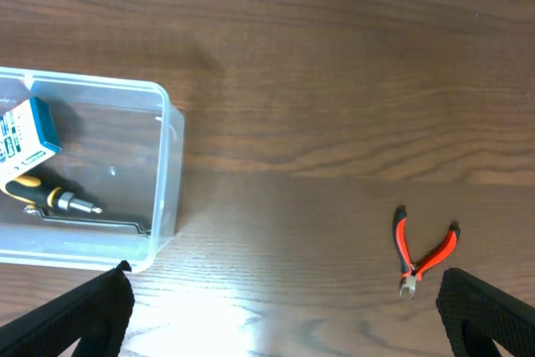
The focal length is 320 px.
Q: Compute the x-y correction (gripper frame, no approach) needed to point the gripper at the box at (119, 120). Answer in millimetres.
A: Go 210 mm to the left and 32 mm down.
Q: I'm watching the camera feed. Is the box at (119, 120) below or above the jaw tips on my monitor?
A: The box at (119, 120) appears above the jaw tips in the photo.
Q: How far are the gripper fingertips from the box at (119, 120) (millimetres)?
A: That's about 390 mm.
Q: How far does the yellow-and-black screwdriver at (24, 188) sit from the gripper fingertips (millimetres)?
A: The yellow-and-black screwdriver is 415 mm away.
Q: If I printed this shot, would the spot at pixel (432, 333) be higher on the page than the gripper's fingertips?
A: No.
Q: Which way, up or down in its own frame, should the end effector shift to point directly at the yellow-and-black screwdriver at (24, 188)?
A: Move the gripper down.
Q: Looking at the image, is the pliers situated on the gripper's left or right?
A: Should be right.
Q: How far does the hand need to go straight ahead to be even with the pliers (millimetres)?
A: Approx. 248 mm.
